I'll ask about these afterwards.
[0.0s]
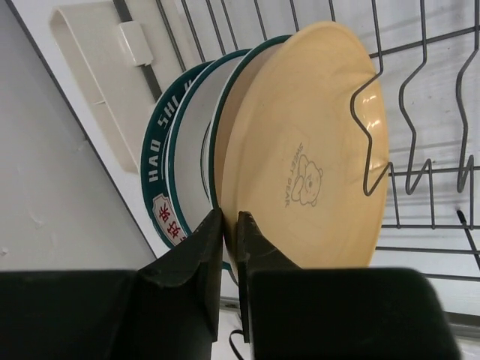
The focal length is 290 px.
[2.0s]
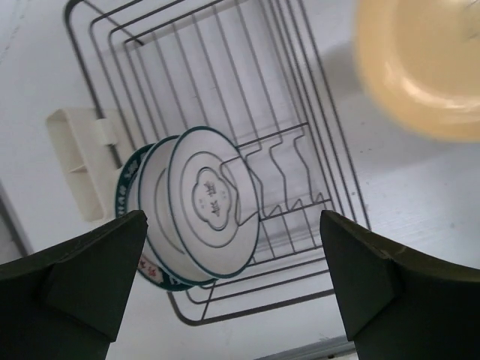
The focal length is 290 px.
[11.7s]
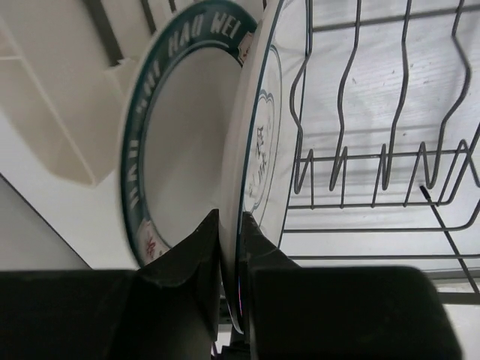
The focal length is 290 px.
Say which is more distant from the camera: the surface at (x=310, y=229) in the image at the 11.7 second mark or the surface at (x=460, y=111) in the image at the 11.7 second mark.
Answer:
surface at (x=310, y=229) in the image at the 11.7 second mark
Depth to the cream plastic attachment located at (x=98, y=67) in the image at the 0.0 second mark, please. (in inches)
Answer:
7.7
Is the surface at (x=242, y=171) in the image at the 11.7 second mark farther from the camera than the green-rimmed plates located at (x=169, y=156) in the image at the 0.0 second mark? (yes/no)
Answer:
No
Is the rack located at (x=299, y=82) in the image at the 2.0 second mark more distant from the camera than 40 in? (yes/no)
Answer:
No
